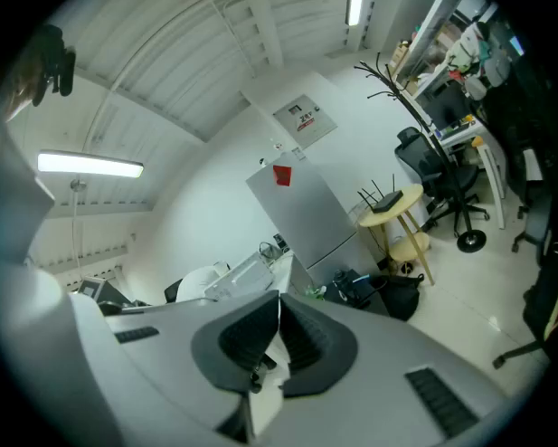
Let me know the depth of the spot at pixel (338, 257). In m, please. Leave out the unit.

1.04

From where this photo was taken, how far away is the spot at pixel (305, 106), in m? Leave out the unit.

1.28

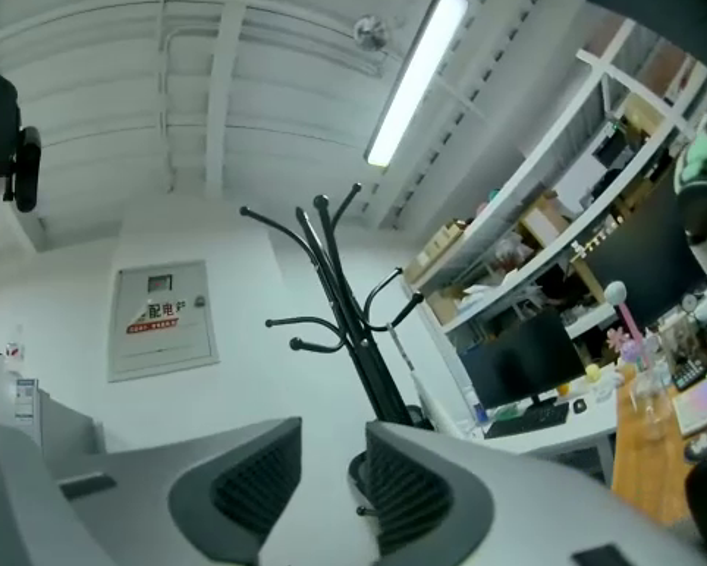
Let me know the depth of the spot at pixel (200, 151). In m, please. Leave out the unit.

1.25

From where this photo was taken, how far away is the spot at pixel (283, 247), in m? Leave out the unit.

1.62

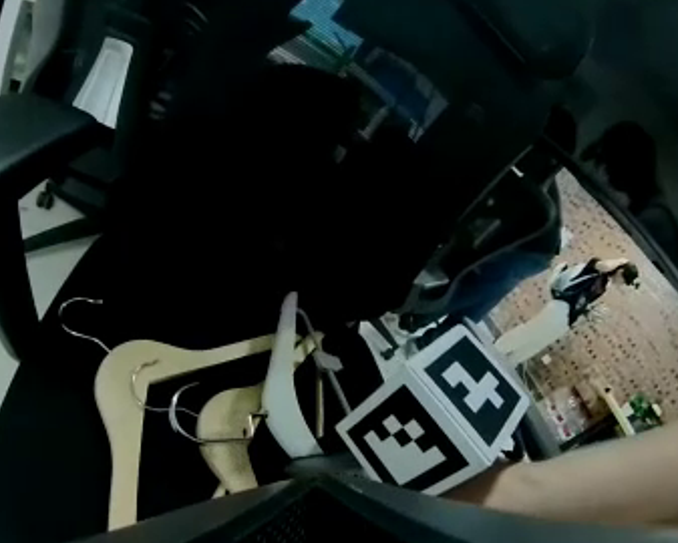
Let me know the depth of the spot at pixel (127, 447). In m, please. Leave out the unit.

0.18

From where this photo was taken, how far away is the spot at pixel (89, 117), in m? Leave out the unit.

0.46

